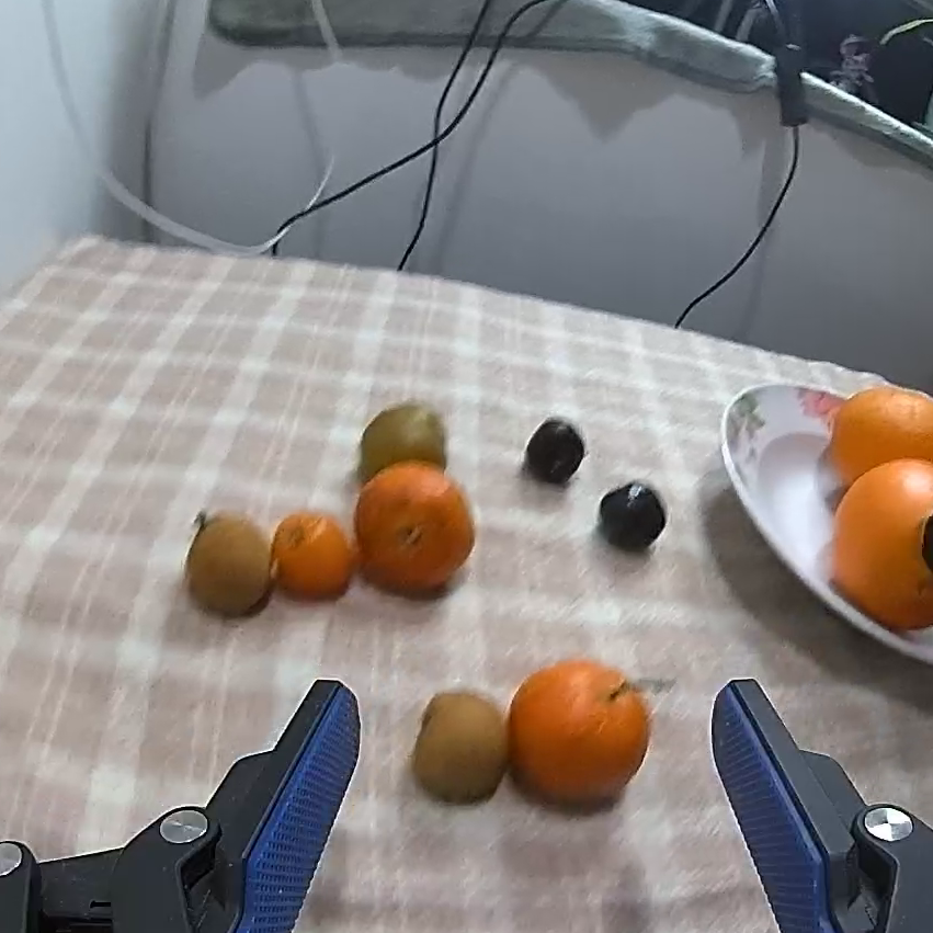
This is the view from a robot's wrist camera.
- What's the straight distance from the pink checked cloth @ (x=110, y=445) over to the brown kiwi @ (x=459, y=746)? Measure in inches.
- About 7.0 inches.
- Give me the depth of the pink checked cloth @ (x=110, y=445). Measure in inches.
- Roughly 8.7 inches.
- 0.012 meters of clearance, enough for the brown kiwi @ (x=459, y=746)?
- no
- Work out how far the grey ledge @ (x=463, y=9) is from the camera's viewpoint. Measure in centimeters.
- Its depth is about 38.1 centimeters.
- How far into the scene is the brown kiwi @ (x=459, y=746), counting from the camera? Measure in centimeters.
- Around 15.8 centimeters.
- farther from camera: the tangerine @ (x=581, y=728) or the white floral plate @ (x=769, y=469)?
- the white floral plate
